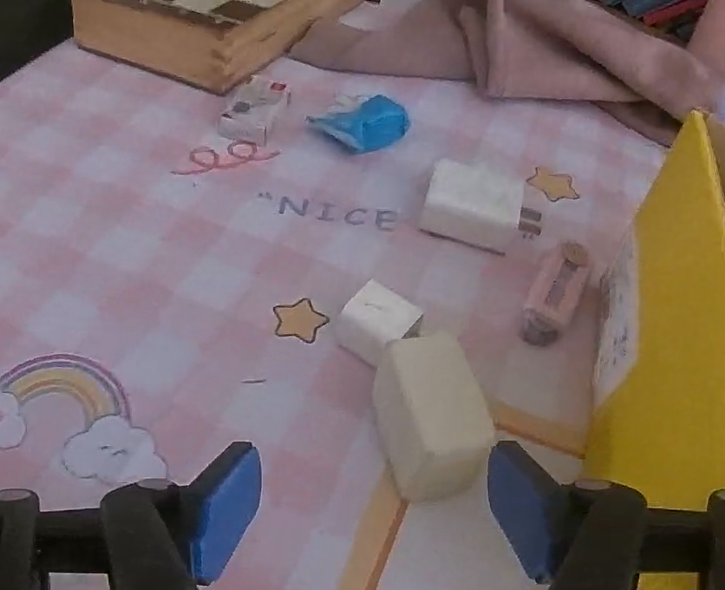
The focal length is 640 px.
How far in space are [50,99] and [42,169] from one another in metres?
0.081

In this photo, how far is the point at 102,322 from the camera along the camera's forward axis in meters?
0.284

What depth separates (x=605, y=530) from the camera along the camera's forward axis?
7.7cm

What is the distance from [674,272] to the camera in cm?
23.3

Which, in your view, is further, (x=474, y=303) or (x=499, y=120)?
(x=499, y=120)

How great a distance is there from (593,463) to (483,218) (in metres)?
0.143

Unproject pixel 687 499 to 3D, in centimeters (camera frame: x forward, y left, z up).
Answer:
(16.1, -9.2, -5.8)

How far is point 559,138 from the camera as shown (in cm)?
44.4

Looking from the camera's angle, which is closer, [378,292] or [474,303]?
[378,292]

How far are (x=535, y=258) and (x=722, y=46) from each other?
0.983ft

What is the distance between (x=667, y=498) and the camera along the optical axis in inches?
6.85

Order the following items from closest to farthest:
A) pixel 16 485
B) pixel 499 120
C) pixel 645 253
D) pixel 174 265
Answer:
pixel 16 485
pixel 645 253
pixel 174 265
pixel 499 120

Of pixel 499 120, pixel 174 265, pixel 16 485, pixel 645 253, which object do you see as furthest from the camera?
pixel 499 120

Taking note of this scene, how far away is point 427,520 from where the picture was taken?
0.800 ft

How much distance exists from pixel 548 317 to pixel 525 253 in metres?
0.059

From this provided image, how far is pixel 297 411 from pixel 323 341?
0.129 ft

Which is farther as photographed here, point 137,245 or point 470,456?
point 137,245

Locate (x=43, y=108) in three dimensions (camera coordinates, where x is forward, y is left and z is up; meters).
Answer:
(0.387, 0.215, 0.125)

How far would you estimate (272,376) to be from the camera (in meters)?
0.278

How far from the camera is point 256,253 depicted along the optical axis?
0.325 metres

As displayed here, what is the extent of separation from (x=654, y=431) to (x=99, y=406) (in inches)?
8.55

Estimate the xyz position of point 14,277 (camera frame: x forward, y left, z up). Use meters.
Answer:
(0.292, 0.174, 0.009)

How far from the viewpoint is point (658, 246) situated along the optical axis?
0.852ft
